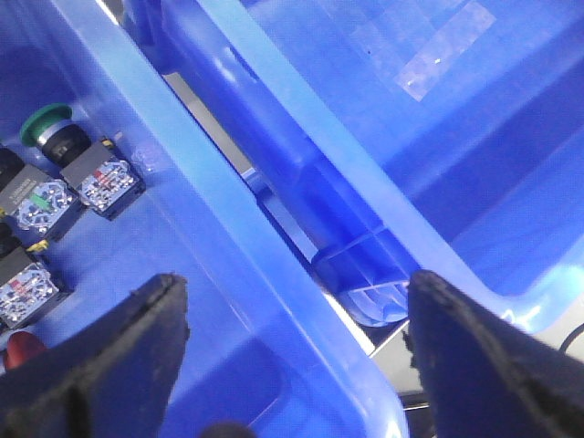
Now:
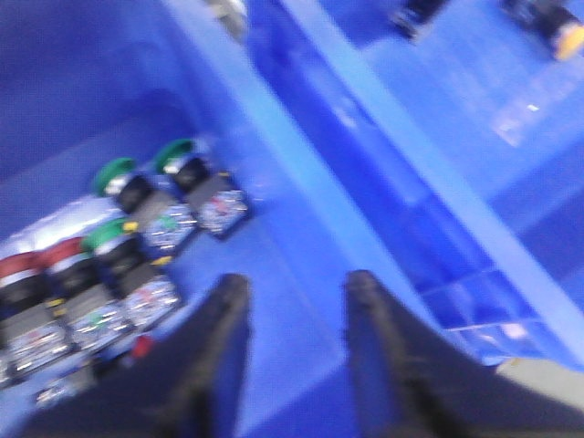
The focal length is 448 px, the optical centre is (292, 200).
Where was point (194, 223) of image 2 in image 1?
[75, 200]
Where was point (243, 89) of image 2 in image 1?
[98, 39]
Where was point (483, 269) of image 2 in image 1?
[373, 229]
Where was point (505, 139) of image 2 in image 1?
[410, 93]
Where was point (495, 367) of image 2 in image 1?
[402, 322]
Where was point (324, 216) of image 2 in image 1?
[200, 184]
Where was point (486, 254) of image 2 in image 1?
[374, 214]
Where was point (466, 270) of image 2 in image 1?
[361, 231]
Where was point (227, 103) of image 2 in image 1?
[85, 57]
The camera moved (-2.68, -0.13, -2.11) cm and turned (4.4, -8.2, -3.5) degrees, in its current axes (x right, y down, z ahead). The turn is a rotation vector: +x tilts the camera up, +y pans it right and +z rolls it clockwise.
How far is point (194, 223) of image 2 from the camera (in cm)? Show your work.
Match in image 1: (75, 200)
Lens distortion: small
With the camera's turn undone = (75, 200) rotated by (-4.4, 8.2, 3.5) degrees = (149, 223)
Shift in x = 149 - 194 = -45 px
Pixels from centre = 149 - 292 = -143 px
Depth = (focal length * move right - pixels from centre * move ahead) / shift = (448 * (-2.68) - (-143) * (-2.11)) / (-45) = (-1200.64 - 301.73) / (-45) = -1502.37 / (-45) = 33.4 cm
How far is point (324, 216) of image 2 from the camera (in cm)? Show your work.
Match in image 1: (200, 184)
Lens distortion: small
With the camera's turn undone = (200, 184) rotated by (-4.4, 8.2, 3.5) degrees = (265, 215)
Shift in x = 265 - 324 = -59 px
Pixels from centre = 265 - 292 = -27 px
Depth = (focal length * move right - pixels from centre * move ahead) / shift = (448 * (-2.68) - (-27) * (-2.11)) / (-59) = (-1200.64 - 56.97) / (-59) = -1257.61 / (-59) = 21.3 cm
